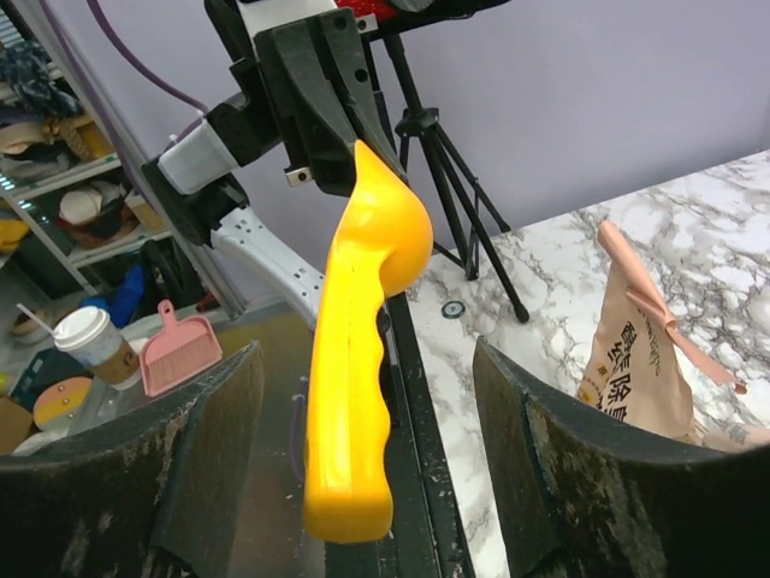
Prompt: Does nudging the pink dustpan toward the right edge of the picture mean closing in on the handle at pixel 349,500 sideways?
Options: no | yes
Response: yes

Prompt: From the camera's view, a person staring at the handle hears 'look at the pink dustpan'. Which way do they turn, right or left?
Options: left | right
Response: left

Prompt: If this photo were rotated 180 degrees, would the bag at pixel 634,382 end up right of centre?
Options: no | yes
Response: no

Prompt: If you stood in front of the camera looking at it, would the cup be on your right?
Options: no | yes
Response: yes

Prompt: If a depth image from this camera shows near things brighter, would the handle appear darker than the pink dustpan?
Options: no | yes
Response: no

